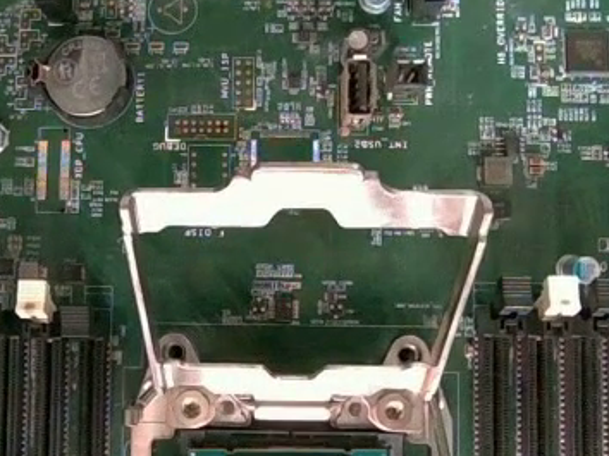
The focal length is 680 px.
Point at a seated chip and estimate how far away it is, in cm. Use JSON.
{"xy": [587, 45], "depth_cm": 16.6}
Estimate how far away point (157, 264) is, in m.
0.166
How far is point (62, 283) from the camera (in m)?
0.166
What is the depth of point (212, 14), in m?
0.170
